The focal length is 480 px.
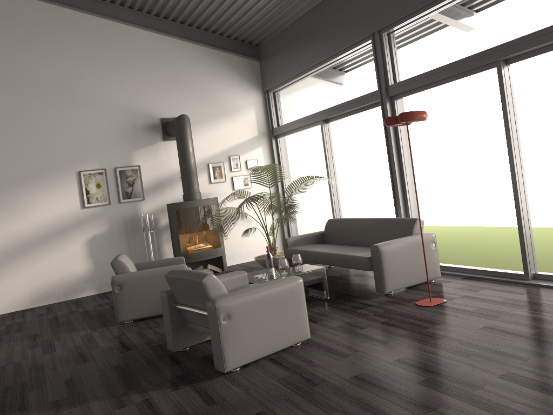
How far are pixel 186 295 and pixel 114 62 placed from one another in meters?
5.26

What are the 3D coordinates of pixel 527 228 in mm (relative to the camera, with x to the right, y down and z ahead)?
(2499, 392, 4768)

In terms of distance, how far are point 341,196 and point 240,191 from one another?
223 cm

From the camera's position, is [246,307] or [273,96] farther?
[273,96]

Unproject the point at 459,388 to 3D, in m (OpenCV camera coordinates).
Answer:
(1.04, 1.13, 2.73)

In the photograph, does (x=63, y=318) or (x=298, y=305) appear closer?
(x=298, y=305)

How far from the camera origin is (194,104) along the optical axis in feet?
27.4

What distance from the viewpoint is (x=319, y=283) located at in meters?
5.18

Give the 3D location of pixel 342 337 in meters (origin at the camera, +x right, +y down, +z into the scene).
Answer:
(0.53, 1.20, 3.87)

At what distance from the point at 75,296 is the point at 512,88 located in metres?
6.52

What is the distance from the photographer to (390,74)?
20.0 ft

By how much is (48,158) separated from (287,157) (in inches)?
160

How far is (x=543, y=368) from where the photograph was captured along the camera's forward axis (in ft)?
9.30

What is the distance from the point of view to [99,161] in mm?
7556

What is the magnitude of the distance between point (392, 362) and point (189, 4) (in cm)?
629

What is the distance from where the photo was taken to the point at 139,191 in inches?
307

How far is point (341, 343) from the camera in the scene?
3.72 meters

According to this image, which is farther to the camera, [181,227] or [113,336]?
[181,227]

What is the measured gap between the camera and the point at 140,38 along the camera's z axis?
798 centimetres

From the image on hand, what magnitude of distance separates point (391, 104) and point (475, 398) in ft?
13.8

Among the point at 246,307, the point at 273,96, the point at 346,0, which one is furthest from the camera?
the point at 273,96

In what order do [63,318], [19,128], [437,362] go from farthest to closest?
[19,128] > [63,318] > [437,362]

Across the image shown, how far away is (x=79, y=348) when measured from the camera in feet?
15.0
